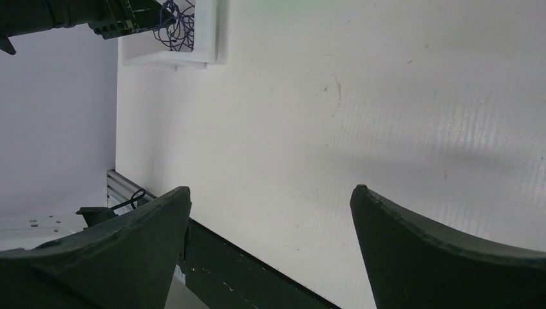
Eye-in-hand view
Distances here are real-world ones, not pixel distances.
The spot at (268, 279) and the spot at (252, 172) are 15 cm apart.
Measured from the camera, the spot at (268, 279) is 37 cm away.
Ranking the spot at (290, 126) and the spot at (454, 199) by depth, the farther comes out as the spot at (290, 126).
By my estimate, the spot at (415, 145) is 25 cm from the camera.
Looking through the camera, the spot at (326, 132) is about 30 cm away.
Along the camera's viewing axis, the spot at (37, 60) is 62 cm out.
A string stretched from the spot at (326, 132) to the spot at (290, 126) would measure 5 cm.
